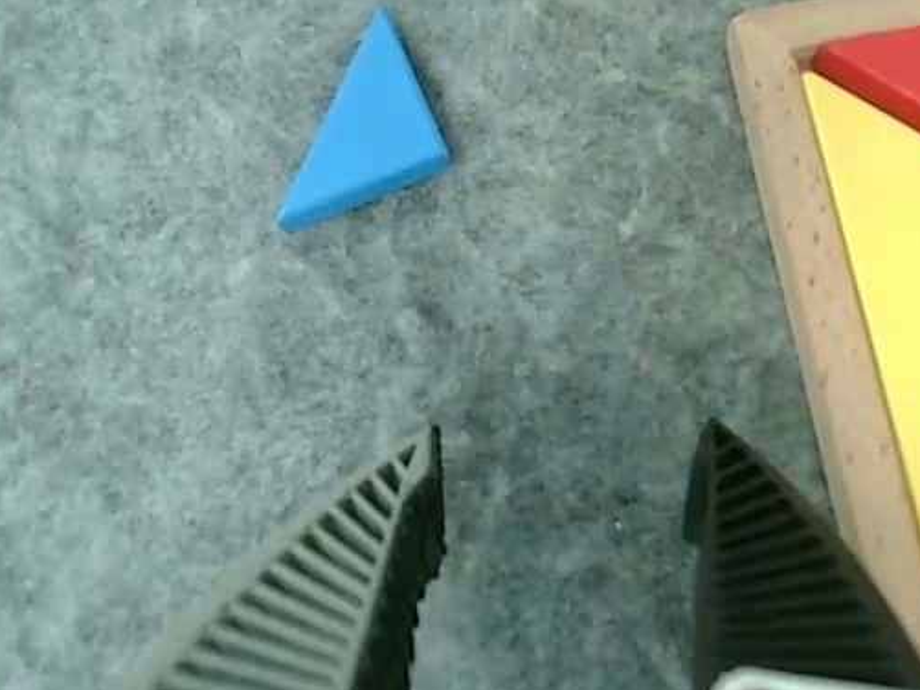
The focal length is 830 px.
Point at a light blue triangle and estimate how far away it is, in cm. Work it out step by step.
Position in the image: (368, 133)
Endpoints: (325, 115), (442, 170)
Apparent size = √((442 - 325)² + (170 - 115)²) = 129 px
Actual size ≈ 2.4 cm
Distance = focal length × actual size / apparent size = 830 × 2.4 / 129 = 15.4 cm
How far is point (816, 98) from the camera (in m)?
0.147
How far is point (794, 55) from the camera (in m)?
0.149
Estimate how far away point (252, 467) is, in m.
0.148
